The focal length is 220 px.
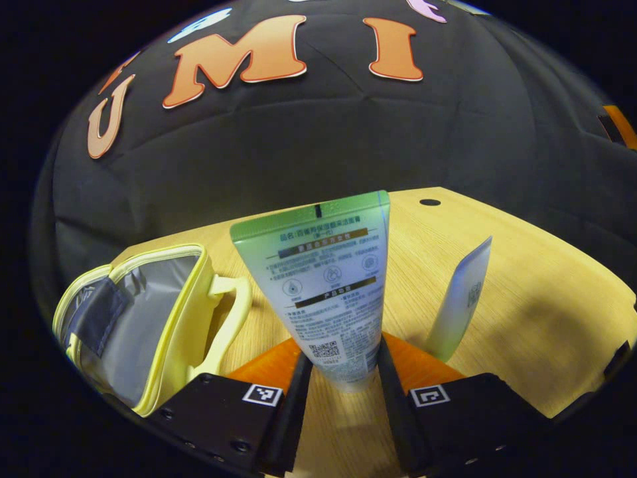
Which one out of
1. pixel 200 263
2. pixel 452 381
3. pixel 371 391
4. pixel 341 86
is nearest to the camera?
pixel 452 381

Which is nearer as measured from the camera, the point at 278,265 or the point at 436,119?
the point at 278,265

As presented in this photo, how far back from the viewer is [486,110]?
38.6cm

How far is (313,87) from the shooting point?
0.38 m

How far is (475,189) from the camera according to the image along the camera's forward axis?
0.55m

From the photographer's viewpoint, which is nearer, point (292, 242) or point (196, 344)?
point (292, 242)

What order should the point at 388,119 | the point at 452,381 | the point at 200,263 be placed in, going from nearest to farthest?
the point at 452,381 < the point at 200,263 < the point at 388,119

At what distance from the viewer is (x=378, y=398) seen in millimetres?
111

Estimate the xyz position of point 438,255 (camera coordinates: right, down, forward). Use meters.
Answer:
(0.166, 0.026, 0.259)

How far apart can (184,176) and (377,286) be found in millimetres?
584

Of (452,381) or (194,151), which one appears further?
(194,151)

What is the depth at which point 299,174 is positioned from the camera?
50.8 cm

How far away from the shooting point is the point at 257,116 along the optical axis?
15.95 inches

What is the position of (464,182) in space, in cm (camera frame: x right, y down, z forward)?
(46.8, -21.4, 54.4)

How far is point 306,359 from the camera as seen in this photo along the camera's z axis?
0.344 feet

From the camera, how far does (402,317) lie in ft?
0.59

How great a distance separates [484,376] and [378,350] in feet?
0.23

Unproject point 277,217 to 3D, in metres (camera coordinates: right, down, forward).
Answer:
(-0.012, -0.007, 0.062)

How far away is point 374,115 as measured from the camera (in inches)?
16.92

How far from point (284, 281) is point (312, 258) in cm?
1.3

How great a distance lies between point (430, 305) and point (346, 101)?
0.51 meters

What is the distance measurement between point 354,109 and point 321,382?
57.4cm

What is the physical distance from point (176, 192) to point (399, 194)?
2.045ft
